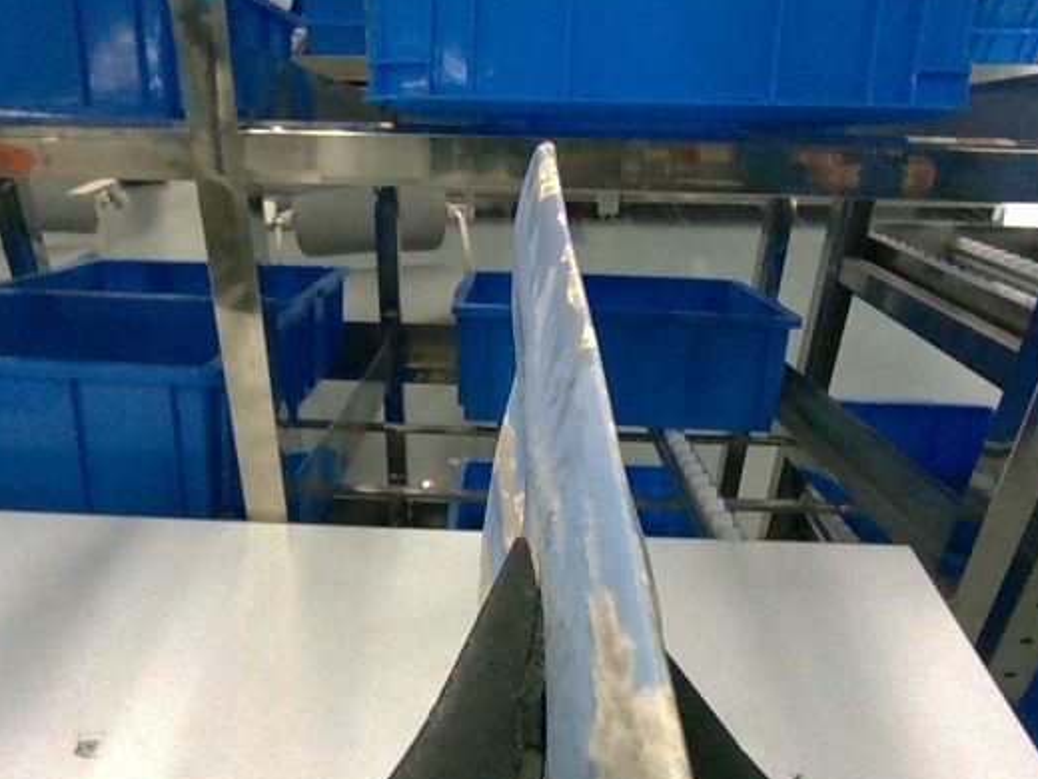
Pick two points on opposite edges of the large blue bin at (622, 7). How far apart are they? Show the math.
True span ≈ 39.0 cm
Opposite edges: (370, 7), (973, 7)
Span in the image = 973 − 370 = 603 px
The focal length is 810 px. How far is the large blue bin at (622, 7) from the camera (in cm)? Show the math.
Depth = focal length × true span / span in the image = 810 × 39.0 / 603 = 52.4 cm
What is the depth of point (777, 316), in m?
1.05
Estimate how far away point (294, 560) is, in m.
0.67
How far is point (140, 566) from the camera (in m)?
0.66
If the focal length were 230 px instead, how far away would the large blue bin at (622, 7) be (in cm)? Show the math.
Depth = focal length × true span / span in the image = 230 × 39.0 / 603 = 14.9 cm
